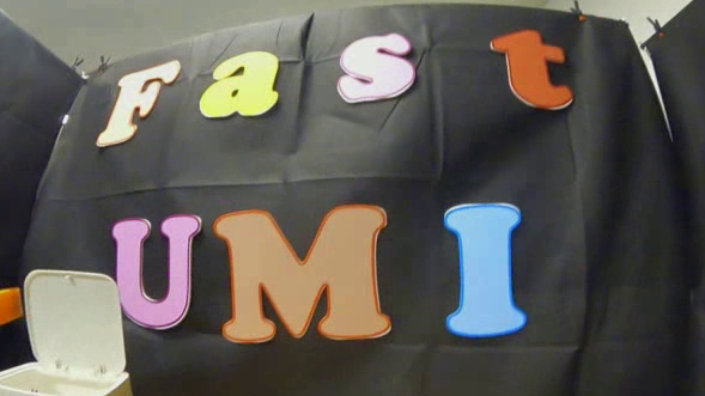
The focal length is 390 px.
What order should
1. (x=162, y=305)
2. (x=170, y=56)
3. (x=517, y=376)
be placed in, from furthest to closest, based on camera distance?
(x=170, y=56)
(x=162, y=305)
(x=517, y=376)

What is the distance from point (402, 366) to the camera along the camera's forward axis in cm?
67.4

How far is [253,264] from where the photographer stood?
2.550 ft

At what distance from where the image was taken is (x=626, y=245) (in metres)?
0.683

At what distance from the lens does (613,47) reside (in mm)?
886

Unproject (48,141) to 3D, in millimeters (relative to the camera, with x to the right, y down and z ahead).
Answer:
(-1004, -292, 1025)

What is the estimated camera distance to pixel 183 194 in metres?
0.872

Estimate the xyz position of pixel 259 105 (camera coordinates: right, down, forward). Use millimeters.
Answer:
(-224, -265, 933)

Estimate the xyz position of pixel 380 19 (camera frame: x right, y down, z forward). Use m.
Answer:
(0.070, -0.573, 0.999)

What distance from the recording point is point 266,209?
817 mm

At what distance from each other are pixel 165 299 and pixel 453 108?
800 millimetres

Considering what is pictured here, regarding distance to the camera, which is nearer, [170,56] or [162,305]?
[162,305]

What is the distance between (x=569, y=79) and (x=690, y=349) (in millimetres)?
787

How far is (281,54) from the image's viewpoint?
99.4 centimetres

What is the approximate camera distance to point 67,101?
109.8 cm

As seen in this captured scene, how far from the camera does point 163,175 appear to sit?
90.3 cm

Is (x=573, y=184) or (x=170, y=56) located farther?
(x=170, y=56)

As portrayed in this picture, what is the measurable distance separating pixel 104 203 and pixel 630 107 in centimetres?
137.0

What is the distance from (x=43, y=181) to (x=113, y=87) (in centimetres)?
40.0

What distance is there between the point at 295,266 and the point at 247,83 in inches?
22.09

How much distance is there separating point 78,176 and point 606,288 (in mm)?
1374

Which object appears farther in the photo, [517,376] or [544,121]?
[544,121]

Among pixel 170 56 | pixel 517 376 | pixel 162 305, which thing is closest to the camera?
pixel 517 376
